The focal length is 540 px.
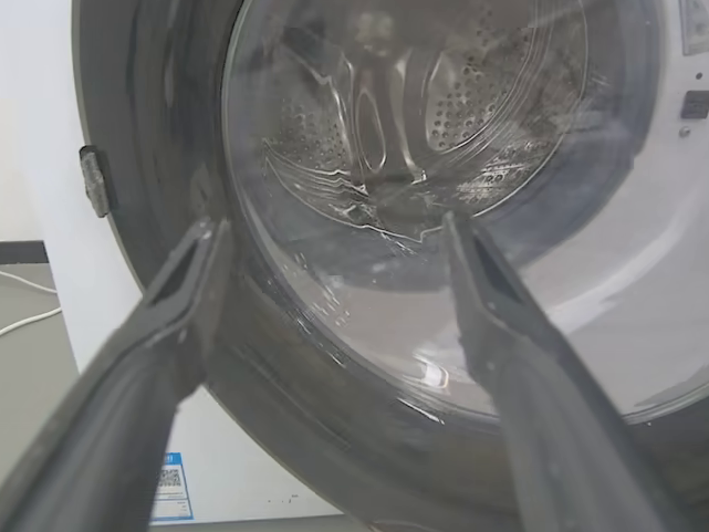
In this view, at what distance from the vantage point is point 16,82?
1.139 ft

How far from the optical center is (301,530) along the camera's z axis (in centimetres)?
64.4

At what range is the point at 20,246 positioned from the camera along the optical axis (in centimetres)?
106.4

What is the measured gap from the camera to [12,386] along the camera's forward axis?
82.5 cm
